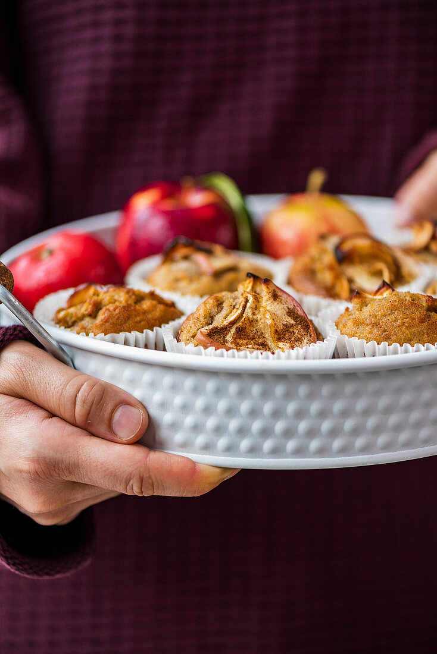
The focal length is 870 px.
**farther from camera: the red apple near column 172, row 219 or the white paper muffin liner near column 288, row 355?**
Out of the red apple near column 172, row 219 and the white paper muffin liner near column 288, row 355, the one further from the camera is the red apple.

**is the apple leaf further away than 30 cm from cam**
Yes.

**between point column 418, row 402 and point column 370, row 549 which is further from camera**
Between point column 418, row 402 and point column 370, row 549, the greater distance from the camera belongs to point column 370, row 549.

**Where along the depth axis is point column 409, row 89, counting from the camera?**
In this image, the depth of point column 409, row 89 is roughly 52.3 cm.

**Find the depth of point column 387, row 65.**
From where the picture was taken, point column 387, row 65 is about 52.4 cm away.

**Please compute the straight-line distance between the white paper muffin liner near column 288, row 355 and the apple leaf near column 235, row 206.**
distance from the white paper muffin liner near column 288, row 355 to the apple leaf near column 235, row 206 is roughly 18.8 cm

